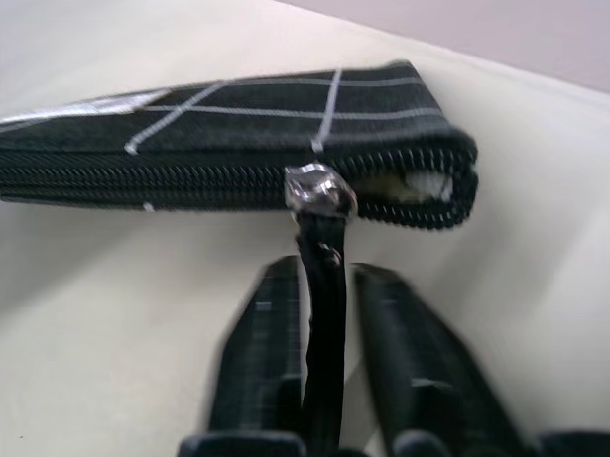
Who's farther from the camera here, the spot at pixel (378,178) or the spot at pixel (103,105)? the spot at pixel (103,105)
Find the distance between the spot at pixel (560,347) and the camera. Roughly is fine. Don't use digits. eleven centimetres
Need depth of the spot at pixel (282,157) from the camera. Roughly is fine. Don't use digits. nine centimetres
